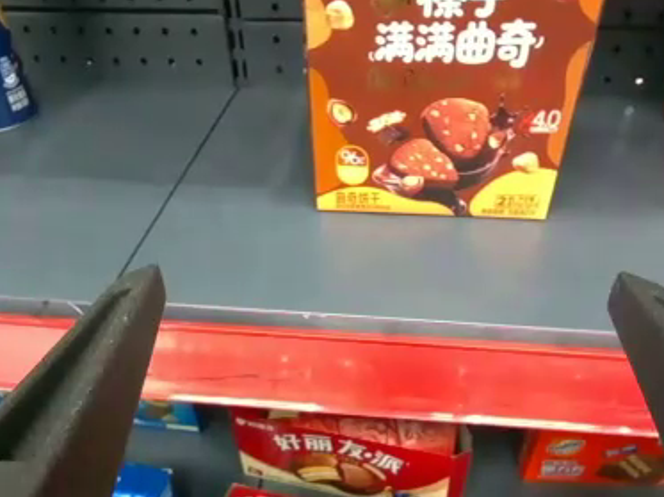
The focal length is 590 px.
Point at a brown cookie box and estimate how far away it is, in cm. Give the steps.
Position in the image: (451, 91)
Edges: (310, 102), (575, 102)
Apparent size = 575 - 310 = 265 px
True size ≈ 13.3 cm
Depth = focal length * true size / apparent size = 590 * 13.3 / 265 = 29.6 cm
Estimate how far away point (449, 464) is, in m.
0.575
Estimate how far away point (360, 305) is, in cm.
28.6
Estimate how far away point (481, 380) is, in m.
0.277
